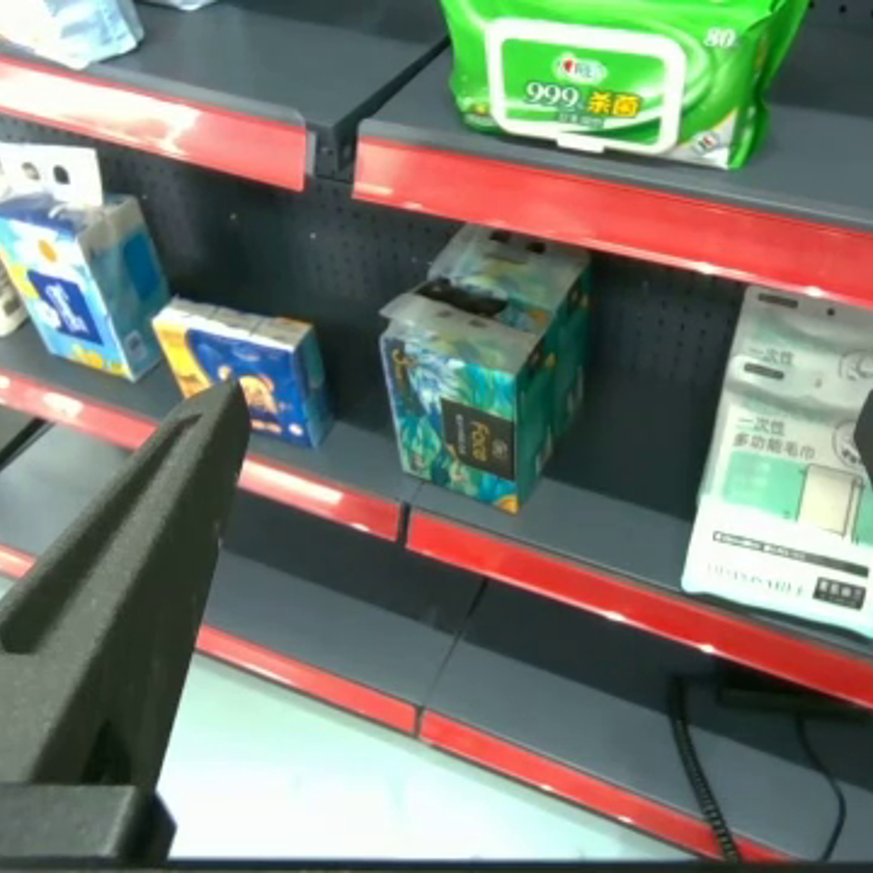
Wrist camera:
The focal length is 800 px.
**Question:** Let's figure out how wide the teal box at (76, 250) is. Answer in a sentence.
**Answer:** Edge to edge, the teal box at (76, 250) spans 14.8cm.

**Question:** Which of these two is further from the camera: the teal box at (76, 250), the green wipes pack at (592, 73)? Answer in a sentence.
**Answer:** Comparing the teal box at (76, 250) with the green wipes pack at (592, 73), the object at greater depth is the teal box.

